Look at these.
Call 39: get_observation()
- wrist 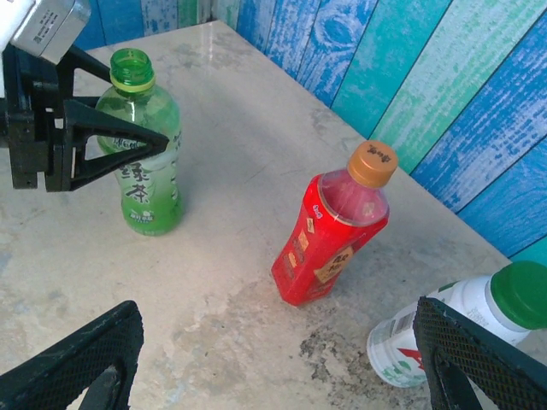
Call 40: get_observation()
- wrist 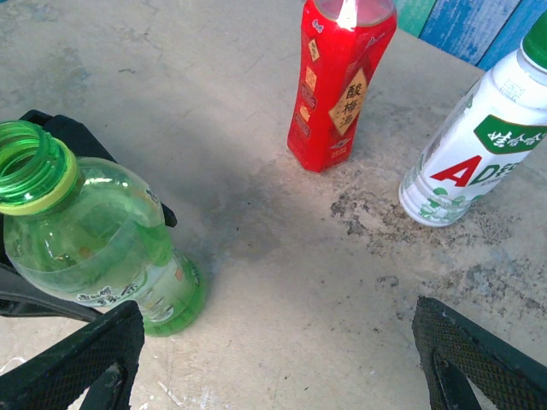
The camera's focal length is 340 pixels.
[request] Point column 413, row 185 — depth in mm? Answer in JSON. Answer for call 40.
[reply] {"estimate_mm": 322}
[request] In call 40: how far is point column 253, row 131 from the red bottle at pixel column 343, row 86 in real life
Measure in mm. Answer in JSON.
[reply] {"estimate_mm": 153}
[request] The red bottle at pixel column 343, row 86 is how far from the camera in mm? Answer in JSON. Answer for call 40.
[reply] {"estimate_mm": 265}
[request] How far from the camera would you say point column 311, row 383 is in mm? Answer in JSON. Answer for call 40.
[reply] {"estimate_mm": 270}
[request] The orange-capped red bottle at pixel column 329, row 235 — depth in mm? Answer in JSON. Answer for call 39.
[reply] {"estimate_mm": 256}
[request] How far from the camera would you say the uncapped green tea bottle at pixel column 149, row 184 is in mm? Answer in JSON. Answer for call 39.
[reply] {"estimate_mm": 322}
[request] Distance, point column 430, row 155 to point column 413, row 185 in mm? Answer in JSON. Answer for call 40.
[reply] {"estimate_mm": 43}
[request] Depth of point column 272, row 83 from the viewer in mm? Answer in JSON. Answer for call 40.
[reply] {"estimate_mm": 438}
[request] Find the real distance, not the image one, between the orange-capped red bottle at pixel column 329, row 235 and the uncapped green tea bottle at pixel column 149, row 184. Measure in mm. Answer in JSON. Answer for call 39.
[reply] {"estimate_mm": 180}
